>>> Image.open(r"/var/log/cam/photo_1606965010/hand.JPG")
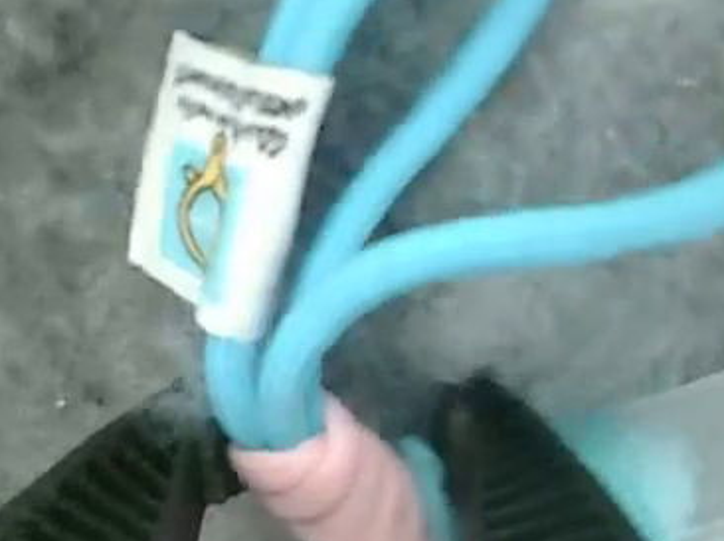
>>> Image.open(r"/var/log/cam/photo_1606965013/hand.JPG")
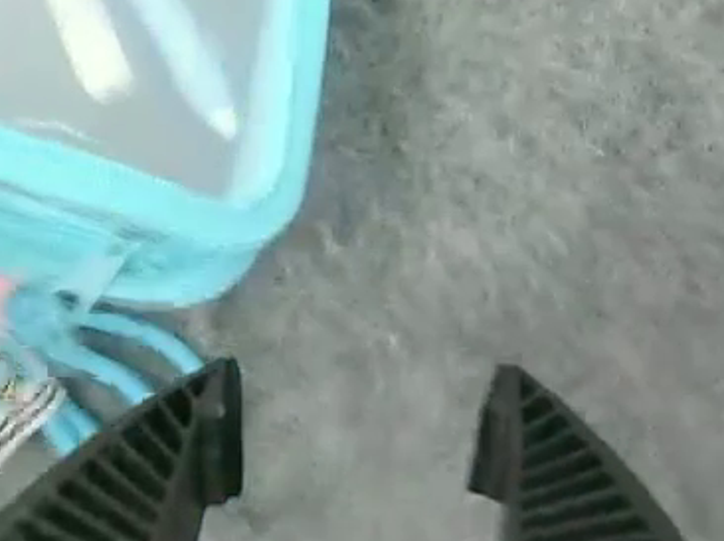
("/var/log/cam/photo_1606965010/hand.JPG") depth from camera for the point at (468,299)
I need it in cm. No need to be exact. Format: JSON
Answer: {"answer_cm": 12}
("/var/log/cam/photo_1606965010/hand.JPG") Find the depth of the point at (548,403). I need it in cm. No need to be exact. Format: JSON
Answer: {"answer_cm": 13}
